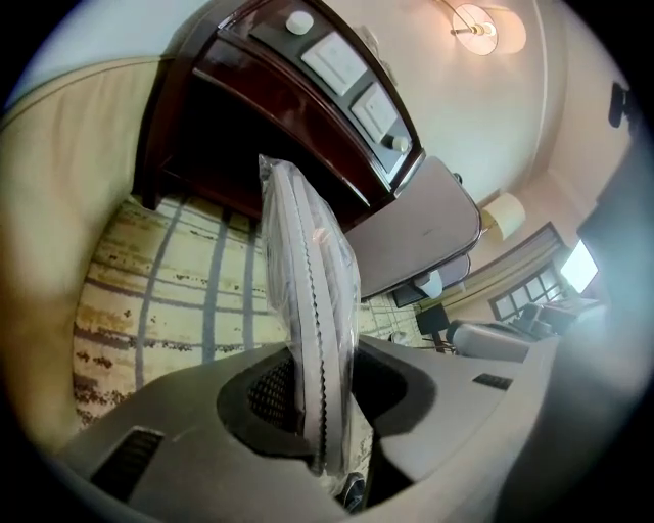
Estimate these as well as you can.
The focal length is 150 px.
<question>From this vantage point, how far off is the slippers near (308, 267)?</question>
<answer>8.8 cm</answer>
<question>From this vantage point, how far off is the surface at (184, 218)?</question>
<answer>29.6 cm</answer>
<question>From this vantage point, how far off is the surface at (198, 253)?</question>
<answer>29.7 cm</answer>
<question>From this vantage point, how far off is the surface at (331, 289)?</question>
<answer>9.0 cm</answer>
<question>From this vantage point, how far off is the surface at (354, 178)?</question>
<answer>30.9 cm</answer>
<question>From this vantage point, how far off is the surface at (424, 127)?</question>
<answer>60.7 cm</answer>
